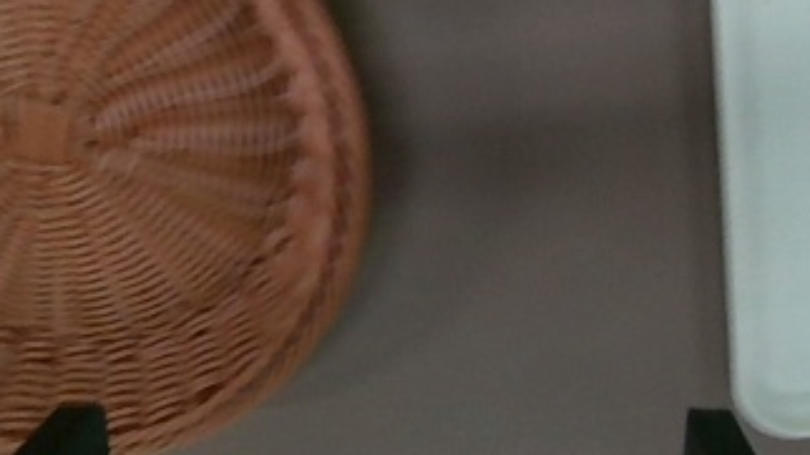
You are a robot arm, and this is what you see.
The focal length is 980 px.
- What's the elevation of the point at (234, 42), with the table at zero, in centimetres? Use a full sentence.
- Measured up from the table, the point at (234, 42) is at 1.6 centimeters.
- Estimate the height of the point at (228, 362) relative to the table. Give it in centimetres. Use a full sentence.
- Relative to the table, the height of the point at (228, 362) is 4.2 centimeters.
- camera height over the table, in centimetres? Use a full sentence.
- The lens's height over the table is 42.1 centimeters.
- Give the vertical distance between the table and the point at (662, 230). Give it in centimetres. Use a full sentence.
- Measured up from the table, the point at (662, 230) is at 0.0 centimeters.
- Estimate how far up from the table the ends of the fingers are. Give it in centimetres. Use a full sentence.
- To bring its tips level with the table, the hand must descend 28.2 centimeters.
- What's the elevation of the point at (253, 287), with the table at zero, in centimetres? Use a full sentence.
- The point at (253, 287) is 2.2 centimeters above the table.
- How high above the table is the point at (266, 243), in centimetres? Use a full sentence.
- The point at (266, 243) is 1.7 centimeters above the table.
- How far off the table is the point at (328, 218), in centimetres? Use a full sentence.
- Relative to the table, the height of the point at (328, 218) is 4.9 centimeters.
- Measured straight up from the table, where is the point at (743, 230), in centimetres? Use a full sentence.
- The point at (743, 230) is 0.0 centimeters above the table.
